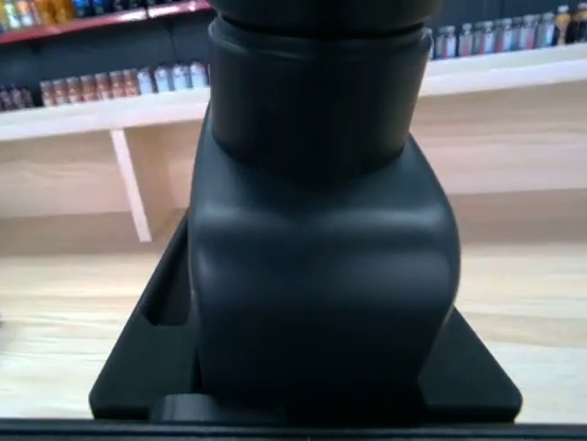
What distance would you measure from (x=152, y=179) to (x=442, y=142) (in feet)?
1.24

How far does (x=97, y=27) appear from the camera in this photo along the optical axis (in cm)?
191.9

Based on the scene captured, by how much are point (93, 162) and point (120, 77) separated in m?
1.51

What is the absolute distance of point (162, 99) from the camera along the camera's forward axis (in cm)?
47.8

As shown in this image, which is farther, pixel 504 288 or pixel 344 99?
pixel 504 288

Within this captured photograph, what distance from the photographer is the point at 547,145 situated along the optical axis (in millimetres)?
516

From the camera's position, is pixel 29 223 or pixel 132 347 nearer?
pixel 132 347

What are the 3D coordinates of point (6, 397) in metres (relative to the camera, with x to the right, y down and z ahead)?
(-0.239, 0.148, 0.313)

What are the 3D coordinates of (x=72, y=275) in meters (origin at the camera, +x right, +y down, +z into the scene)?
(-0.271, 0.067, 0.470)

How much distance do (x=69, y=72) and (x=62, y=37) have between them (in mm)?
173

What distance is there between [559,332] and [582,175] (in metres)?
0.28

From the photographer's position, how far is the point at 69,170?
60.0cm

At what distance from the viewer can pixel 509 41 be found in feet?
5.41

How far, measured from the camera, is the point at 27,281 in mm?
468

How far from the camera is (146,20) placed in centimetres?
187.9

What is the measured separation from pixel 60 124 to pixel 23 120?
6.4 centimetres

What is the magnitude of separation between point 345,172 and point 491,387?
1.80 inches

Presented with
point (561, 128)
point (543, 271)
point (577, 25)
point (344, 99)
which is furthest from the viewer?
point (577, 25)

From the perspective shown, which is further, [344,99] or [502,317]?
[502,317]

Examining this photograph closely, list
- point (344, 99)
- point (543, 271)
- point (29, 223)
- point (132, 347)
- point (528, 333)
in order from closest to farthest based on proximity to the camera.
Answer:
point (344, 99), point (132, 347), point (528, 333), point (543, 271), point (29, 223)

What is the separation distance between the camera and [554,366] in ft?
1.04

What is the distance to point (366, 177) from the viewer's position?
0.202 ft

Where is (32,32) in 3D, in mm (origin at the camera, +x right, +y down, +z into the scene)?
(-1198, -865, 1735)
